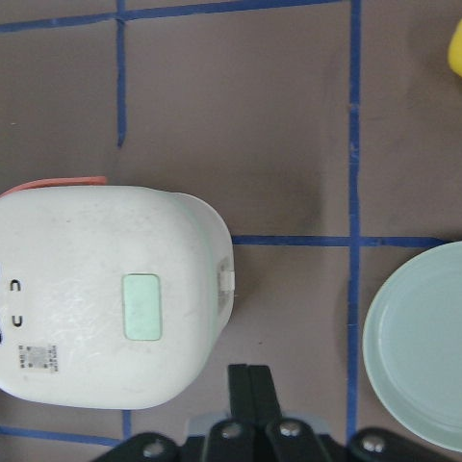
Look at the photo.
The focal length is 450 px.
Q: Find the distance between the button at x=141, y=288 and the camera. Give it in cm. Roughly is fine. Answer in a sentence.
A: From the lens, the button at x=141, y=288 is about 30 cm away.
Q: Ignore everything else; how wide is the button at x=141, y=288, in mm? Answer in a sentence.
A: For the button at x=141, y=288, the width is 25 mm.
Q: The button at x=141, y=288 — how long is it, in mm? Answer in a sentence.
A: Judging from the image, the button at x=141, y=288 is about 44 mm long.
